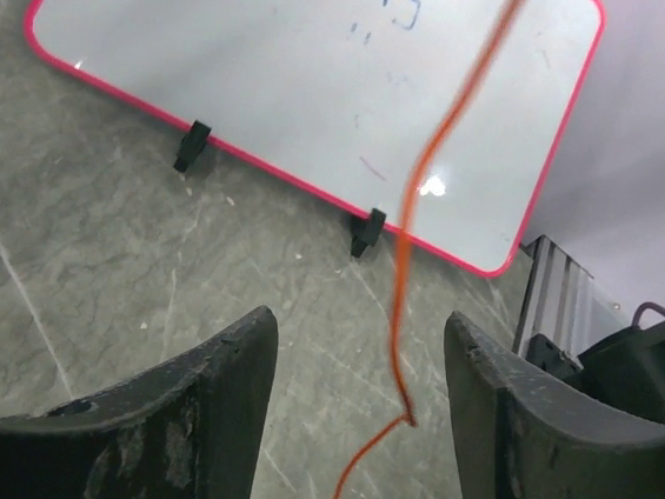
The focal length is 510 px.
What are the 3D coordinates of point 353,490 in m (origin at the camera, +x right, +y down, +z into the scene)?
(0.014, 0.151, 0.314)

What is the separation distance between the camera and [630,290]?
63.8 centimetres

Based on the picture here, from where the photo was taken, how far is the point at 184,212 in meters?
0.374

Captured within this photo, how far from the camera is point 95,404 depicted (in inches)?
3.28

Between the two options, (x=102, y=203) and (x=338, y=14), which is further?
(x=338, y=14)

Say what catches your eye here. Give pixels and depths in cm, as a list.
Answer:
- pink-rimmed whiteboard (331, 81): 41.5 cm

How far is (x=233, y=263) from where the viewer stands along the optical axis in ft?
1.212

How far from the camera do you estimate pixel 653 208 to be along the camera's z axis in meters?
0.572

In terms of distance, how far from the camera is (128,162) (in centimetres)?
37.6

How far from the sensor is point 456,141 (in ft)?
1.445

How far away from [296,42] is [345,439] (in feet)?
0.985

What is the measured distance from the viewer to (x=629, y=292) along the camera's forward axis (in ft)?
2.099

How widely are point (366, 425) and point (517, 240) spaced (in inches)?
8.77

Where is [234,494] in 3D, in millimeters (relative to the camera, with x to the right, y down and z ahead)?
(-21, 52, 109)

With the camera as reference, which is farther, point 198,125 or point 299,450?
point 198,125

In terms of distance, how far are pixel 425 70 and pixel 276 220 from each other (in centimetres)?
18.2

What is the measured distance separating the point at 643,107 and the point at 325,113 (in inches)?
14.33

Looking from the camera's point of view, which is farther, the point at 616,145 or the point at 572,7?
the point at 616,145
